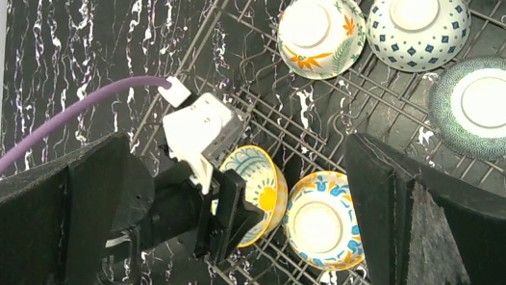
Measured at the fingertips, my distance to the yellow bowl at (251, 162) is 34.3 cm.
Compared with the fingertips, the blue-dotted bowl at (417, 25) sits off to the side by 18.4 cm to the right.
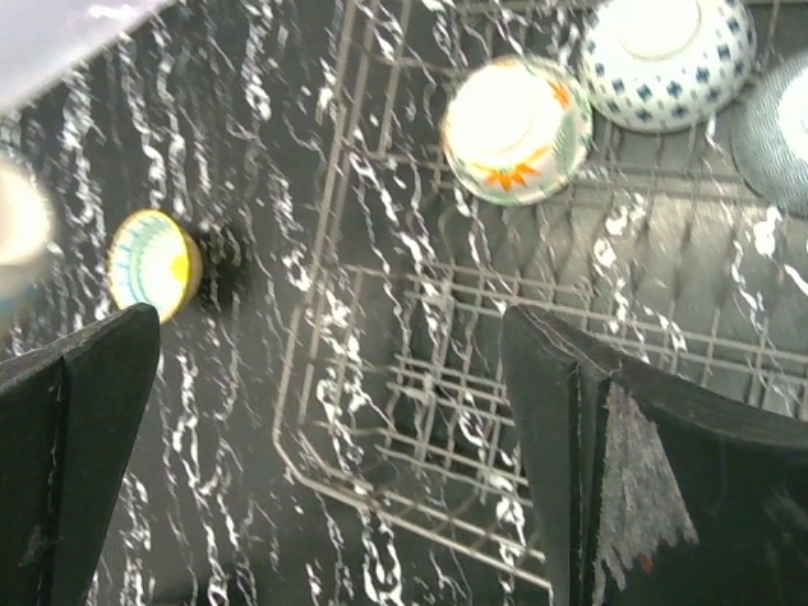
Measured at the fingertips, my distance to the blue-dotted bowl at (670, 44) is 34.8 cm.
